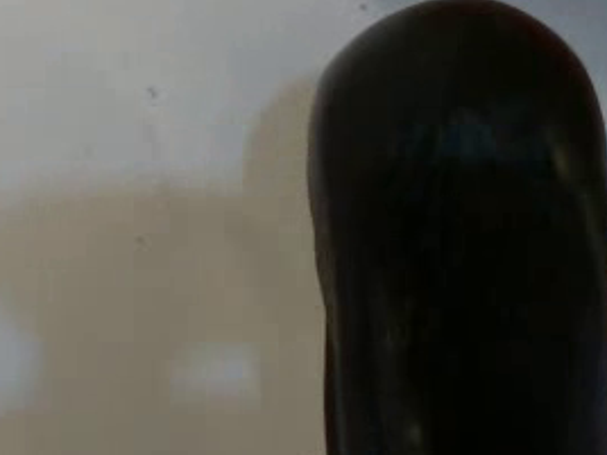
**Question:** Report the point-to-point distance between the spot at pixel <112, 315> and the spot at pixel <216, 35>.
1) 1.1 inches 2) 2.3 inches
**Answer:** 2

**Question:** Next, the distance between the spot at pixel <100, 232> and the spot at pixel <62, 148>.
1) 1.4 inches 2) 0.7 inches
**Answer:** 2

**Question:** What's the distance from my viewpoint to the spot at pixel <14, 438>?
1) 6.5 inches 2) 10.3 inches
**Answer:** 2

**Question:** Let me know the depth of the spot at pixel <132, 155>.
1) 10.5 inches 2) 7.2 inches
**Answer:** 1

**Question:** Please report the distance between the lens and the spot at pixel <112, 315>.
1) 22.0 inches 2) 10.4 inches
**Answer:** 2

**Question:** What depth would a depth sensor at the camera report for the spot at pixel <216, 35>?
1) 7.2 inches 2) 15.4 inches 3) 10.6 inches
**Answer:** 3

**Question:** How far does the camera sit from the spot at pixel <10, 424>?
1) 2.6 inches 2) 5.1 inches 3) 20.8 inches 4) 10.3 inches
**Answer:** 4

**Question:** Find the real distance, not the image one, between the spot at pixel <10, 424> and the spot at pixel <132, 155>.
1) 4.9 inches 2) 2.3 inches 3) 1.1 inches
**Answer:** 2

